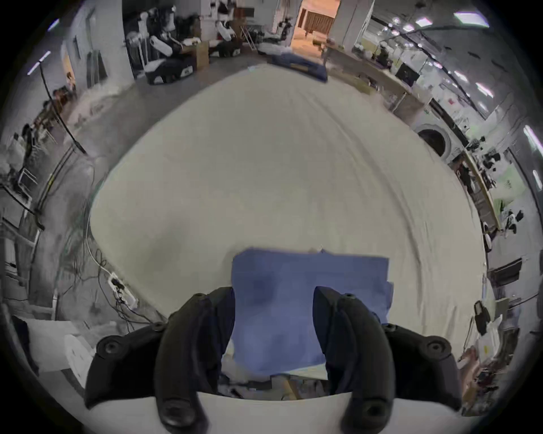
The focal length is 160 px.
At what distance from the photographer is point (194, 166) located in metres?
0.256

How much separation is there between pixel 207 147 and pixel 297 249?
24.7cm

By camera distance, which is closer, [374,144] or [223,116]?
[223,116]

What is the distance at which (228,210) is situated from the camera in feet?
0.784

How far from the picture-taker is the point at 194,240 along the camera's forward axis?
215 millimetres

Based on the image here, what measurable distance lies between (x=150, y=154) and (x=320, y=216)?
0.351m

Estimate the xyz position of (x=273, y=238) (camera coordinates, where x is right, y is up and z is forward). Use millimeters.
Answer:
(3, -31, 235)

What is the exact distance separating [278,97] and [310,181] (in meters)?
0.310

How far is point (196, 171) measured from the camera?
0.254 meters

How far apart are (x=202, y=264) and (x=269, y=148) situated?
24.0 cm

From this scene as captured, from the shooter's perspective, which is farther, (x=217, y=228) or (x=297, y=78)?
(x=297, y=78)

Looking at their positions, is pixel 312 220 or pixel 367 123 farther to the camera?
pixel 367 123

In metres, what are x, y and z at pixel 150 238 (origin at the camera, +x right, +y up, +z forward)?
(-0.187, -0.032, 0.202)

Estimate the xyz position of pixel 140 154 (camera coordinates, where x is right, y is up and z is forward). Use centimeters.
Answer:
(-27.5, 13.1, 24.8)

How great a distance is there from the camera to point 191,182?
0.805 ft

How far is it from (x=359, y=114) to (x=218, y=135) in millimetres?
506

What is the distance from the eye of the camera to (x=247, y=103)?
350 millimetres

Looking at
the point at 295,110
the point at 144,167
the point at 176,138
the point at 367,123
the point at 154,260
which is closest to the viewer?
the point at 154,260

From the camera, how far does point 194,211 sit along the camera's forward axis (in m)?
0.229

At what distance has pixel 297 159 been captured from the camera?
0.980 feet

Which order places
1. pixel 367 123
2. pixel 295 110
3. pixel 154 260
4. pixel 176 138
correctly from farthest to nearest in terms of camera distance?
1. pixel 367 123
2. pixel 295 110
3. pixel 176 138
4. pixel 154 260

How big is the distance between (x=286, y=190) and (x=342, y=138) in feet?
0.783

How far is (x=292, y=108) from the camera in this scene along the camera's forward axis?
0.369m
